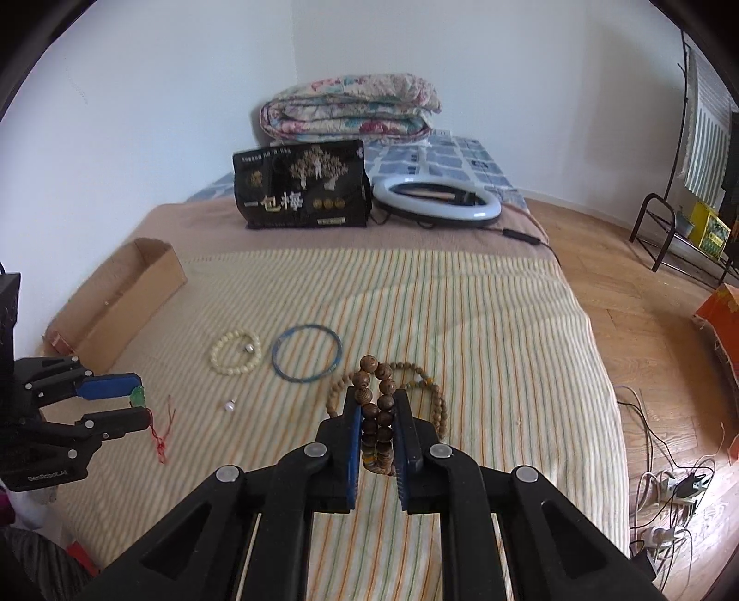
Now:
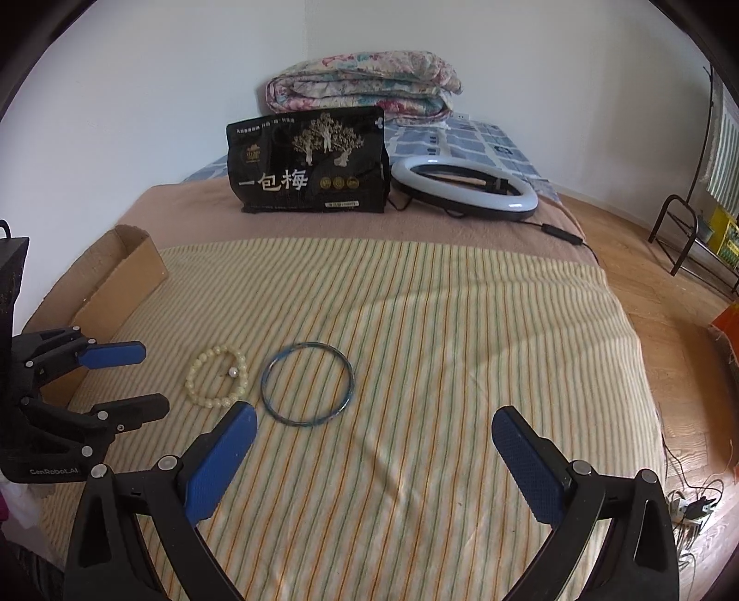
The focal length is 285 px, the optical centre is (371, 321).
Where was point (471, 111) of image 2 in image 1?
[453, 127]
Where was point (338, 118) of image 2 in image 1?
[327, 149]
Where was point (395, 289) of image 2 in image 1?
[373, 284]
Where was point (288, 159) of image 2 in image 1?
[286, 184]
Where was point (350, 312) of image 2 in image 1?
[339, 302]
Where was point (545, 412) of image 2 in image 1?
[493, 371]
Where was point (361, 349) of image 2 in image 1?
[347, 328]
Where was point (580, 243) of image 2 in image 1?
[538, 243]
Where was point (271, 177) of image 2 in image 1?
[272, 199]
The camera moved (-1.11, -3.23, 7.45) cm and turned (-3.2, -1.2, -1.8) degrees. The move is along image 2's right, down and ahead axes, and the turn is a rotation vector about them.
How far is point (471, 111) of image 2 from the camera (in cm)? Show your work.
Match in image 1: (453, 127)
Lens distortion: too large to triangulate
Estimated depth ~ 111.7 cm
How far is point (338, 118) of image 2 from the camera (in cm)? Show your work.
Match in image 1: (327, 149)
Lens distortion: too large to triangulate
Estimated depth ~ 28.9 cm
